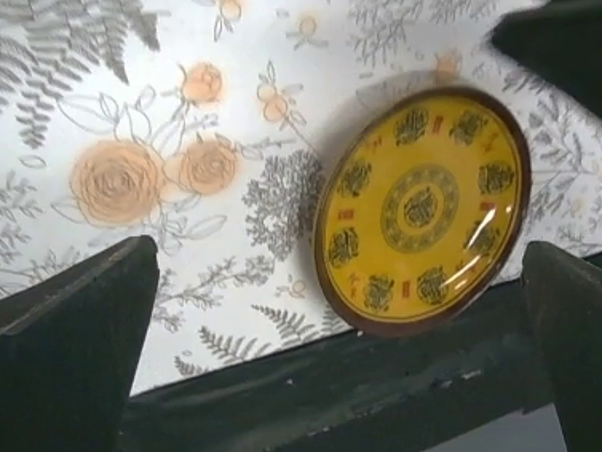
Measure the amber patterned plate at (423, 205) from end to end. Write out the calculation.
Actual size ≈ 14.8 cm
Edge pixels: (344, 316), (502, 105)
Apparent size = √((502 - 344)² + (316 - 105)²) = 264 px
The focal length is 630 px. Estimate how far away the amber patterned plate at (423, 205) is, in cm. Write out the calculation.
Depth = focal length · actual size / apparent size = 630 · 14.8 / 264 = 35.3 cm
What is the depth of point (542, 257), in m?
0.14
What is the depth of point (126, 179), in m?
0.28
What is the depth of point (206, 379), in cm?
33.5
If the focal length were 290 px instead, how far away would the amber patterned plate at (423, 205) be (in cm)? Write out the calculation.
Depth = focal length · actual size / apparent size = 290 · 14.8 / 264 = 16.3 cm
